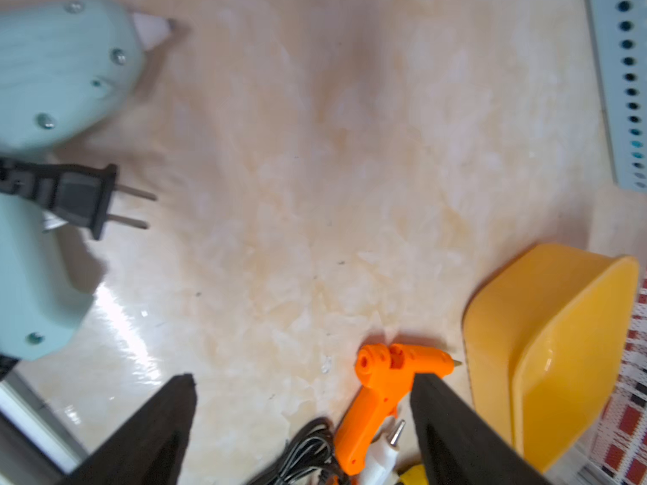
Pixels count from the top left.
**Rotating the picture 90 degrees counterclockwise, which would sit farther left, the pale-blue glue gun at (3, 83) or the orange glue gun at (387, 366)?**
the pale-blue glue gun

**From the camera's view, the orange glue gun at (387, 366) is on which side of the pale-blue glue gun at (3, 83): right or left?**
right

**To swap the places of the pale-blue glue gun at (3, 83) and the orange glue gun at (387, 366), which way in the image must the orange glue gun at (387, 366) move, left or right?**
left

